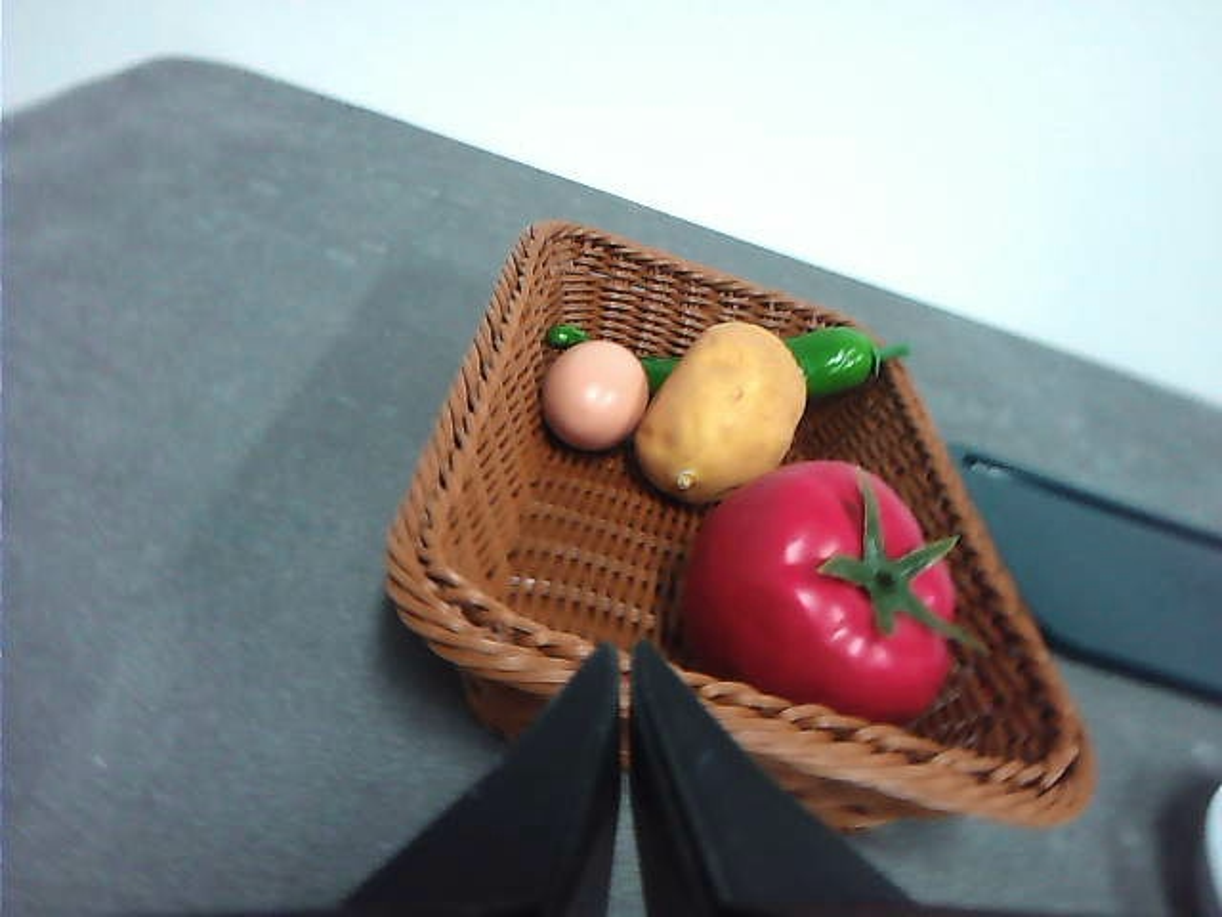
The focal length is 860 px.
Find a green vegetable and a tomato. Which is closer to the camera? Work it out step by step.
Green vegetable: at (837, 358), depth ≈ 41.0 cm
Tomato: at (816, 587), depth ≈ 24.0 cm
Comparison: 24.0 < 41.0
Closer: tomato
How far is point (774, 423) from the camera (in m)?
0.332
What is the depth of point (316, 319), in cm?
39.9
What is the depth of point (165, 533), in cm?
26.9
